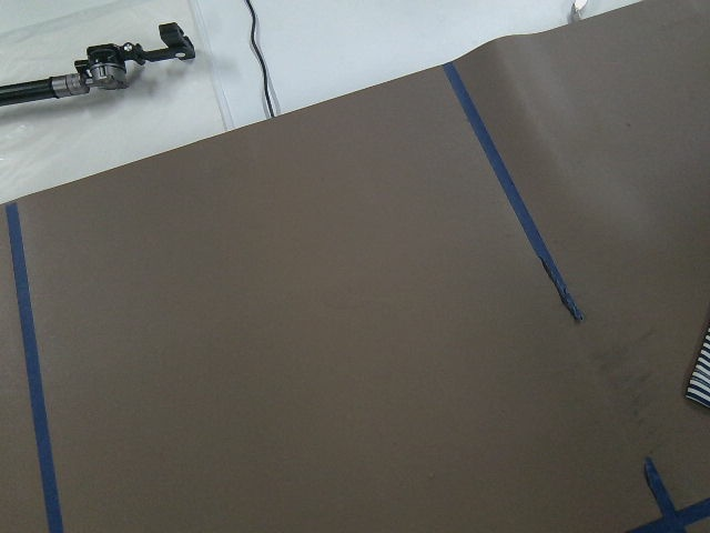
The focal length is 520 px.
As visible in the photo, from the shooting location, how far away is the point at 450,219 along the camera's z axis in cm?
42.2

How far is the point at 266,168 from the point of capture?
44.4cm

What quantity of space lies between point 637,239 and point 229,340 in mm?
332

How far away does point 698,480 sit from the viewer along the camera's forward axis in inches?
13.91

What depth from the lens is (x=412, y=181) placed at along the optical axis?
0.43 meters

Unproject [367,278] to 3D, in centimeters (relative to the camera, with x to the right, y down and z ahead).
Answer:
(1.0, 0.7, 40.9)

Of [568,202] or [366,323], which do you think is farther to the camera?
[568,202]

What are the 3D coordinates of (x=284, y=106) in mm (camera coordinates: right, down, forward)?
(-78, -179, 566)

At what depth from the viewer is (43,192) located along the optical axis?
0.44 metres

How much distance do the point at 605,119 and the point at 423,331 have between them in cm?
24.8

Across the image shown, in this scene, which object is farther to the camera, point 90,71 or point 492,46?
point 90,71

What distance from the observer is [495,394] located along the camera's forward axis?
377mm

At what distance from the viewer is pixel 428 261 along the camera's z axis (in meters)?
0.41

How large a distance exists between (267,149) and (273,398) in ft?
0.69

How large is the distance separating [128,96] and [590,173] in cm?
48.5

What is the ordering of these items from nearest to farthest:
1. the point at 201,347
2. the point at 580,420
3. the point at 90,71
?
the point at 580,420 → the point at 201,347 → the point at 90,71

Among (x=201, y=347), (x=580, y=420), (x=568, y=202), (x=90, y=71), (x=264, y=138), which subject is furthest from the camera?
(x=90, y=71)

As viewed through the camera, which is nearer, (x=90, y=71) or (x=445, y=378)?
(x=445, y=378)

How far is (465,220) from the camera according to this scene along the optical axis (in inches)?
16.59

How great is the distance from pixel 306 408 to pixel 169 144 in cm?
33.6

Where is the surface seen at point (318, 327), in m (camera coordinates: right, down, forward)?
(-0.028, 0.044, 0.398)

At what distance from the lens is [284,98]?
569 millimetres

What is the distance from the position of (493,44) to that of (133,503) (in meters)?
0.48
